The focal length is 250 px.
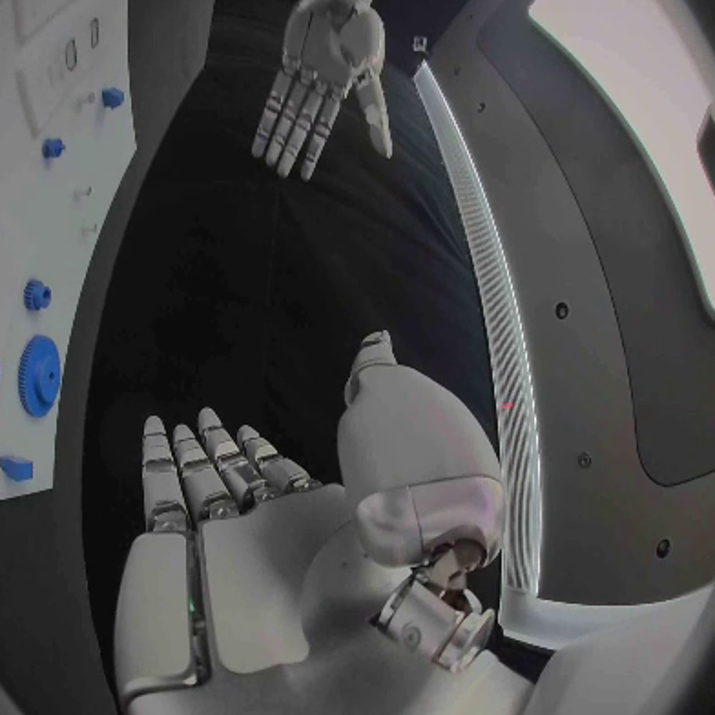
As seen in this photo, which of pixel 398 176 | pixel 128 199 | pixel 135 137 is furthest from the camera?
pixel 398 176

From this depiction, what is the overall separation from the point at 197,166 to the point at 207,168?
1.23 inches

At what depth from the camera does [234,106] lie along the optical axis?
2.324ft

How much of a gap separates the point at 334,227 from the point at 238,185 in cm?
37.5

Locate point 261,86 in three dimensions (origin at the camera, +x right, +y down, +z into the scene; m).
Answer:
(-0.422, -1.047, 0.824)

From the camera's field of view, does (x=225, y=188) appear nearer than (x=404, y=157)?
Yes

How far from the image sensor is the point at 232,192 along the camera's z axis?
2.108ft

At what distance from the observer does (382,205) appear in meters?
1.087

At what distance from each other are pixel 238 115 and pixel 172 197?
1.525 ft

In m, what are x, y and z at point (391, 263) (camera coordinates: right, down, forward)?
(0.147, -0.317, 1.003)

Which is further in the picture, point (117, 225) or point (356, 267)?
point (356, 267)

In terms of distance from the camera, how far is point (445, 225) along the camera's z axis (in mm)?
1399

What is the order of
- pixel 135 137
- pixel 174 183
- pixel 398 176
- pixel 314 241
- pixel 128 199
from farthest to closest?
pixel 398 176 → pixel 314 241 → pixel 174 183 → pixel 128 199 → pixel 135 137

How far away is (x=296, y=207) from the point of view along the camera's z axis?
2.592 feet

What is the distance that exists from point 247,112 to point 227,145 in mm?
225

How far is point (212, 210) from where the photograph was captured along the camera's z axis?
0.589m

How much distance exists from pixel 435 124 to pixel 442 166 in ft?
2.067

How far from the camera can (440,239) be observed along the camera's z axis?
1.300 meters

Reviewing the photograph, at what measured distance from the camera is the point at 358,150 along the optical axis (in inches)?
44.08

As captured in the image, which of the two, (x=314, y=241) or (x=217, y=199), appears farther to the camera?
(x=314, y=241)

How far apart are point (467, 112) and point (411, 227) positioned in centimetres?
147.0

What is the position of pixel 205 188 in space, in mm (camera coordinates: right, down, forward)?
(-458, -420, 582)

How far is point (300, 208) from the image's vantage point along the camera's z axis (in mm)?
798
